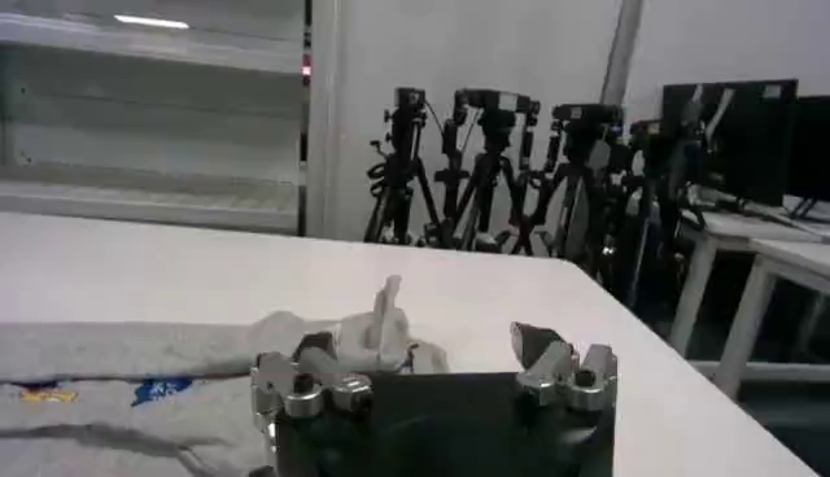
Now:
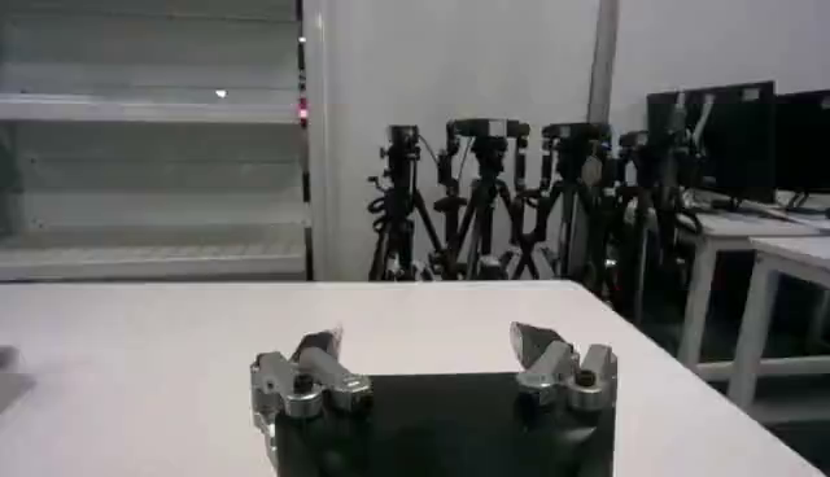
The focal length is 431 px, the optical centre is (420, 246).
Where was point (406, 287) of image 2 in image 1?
[397, 251]
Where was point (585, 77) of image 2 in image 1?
[603, 59]
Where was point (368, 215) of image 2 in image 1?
[367, 180]
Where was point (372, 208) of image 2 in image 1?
[372, 173]
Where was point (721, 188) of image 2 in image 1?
[728, 188]
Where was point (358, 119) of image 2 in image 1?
[366, 81]
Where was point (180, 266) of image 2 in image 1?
[169, 212]
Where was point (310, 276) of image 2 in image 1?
[302, 235]
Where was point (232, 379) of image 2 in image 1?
[203, 323]
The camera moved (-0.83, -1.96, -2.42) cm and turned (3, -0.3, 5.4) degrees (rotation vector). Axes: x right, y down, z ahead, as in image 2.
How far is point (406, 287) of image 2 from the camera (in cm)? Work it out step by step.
In image 1: (397, 251)
Lens distortion: small
Corrected for the turn = (397, 251) rotated by (-3, 0.3, -5.4) degrees = (401, 276)
Disparity in y = 276 - 287 = -11 px
Pixels from centre = 276 - 246 = 30 px
Depth = (focal length × move down - pixels from centre × move ahead) / disparity = (431 × (-1.96) - 30 × (-2.42)) / (-11) = (-844.76 - (-72.6)) / (-11) = -772.16 / (-11) = 70.2 cm
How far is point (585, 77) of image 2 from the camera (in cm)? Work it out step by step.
In image 1: (603, 59)
Lens distortion: small
Corrected for the turn = (603, 59) rotated by (-3, 0.3, -5.4) degrees = (585, 69)
Disparity in y = 69 - 77 = -8 px, too small to triangulate
Depth by eye ≈ 172.7 cm
